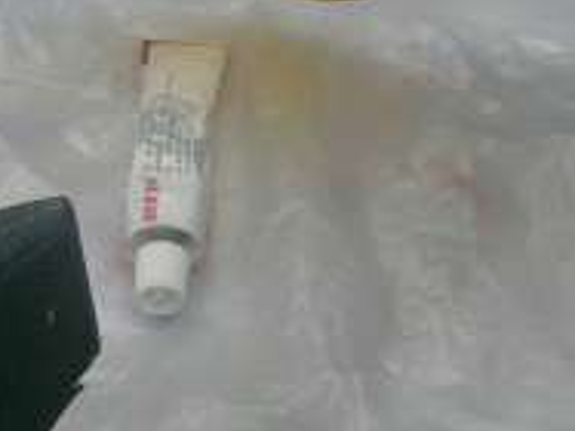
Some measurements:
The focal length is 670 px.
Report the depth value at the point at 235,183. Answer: approx. 21.9 cm
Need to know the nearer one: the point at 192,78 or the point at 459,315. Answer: the point at 459,315
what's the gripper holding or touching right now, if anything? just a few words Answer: nothing that can be seen
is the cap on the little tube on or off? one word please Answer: on
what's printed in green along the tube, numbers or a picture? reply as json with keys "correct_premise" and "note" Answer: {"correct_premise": false, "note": "there's no green print on the tube; the markings are red and dark bluish-grey"}
